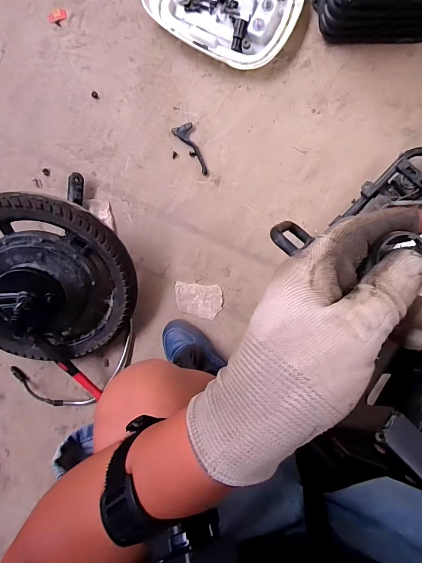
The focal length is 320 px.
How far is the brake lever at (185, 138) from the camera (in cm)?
77.0
